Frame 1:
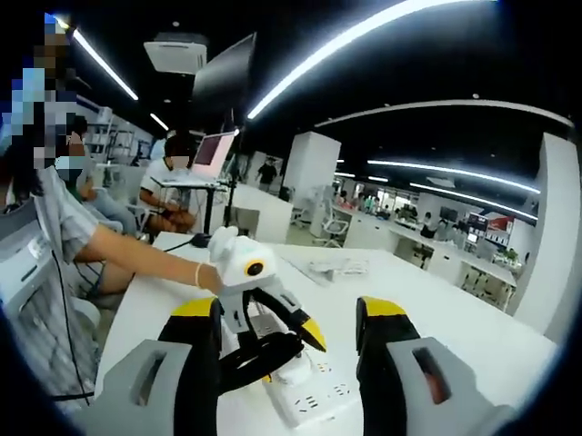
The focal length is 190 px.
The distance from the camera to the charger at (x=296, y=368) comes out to 154mm.
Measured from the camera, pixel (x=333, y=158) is 5223mm away.
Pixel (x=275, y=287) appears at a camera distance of 268mm.
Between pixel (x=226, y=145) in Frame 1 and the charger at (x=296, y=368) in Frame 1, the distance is 850mm.
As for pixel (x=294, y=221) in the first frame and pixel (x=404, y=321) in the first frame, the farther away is pixel (x=294, y=221) in the first frame.
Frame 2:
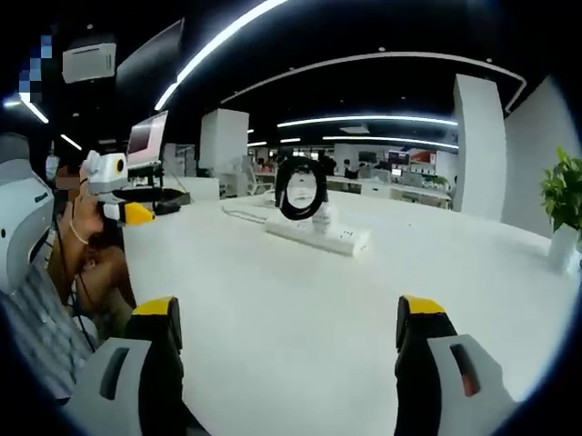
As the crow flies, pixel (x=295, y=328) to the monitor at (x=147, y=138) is 1015mm.
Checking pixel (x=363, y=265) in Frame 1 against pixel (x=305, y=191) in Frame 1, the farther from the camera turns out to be pixel (x=305, y=191) in Frame 1.
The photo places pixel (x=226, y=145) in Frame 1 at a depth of 793mm.
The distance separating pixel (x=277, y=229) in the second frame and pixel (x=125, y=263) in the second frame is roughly 297mm.
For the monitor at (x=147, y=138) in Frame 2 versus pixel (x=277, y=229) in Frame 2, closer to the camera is pixel (x=277, y=229) in Frame 2.
